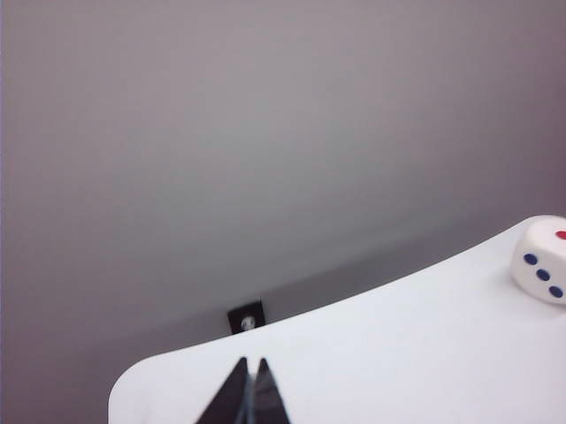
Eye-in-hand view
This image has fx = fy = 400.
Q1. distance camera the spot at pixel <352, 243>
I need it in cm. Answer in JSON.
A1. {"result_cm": 96.9}

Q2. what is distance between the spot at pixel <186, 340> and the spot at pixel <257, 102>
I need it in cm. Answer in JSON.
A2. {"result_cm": 58.1}

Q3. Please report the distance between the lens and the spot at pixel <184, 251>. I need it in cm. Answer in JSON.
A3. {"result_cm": 83.0}

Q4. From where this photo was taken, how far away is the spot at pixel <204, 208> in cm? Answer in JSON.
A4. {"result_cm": 79.6}

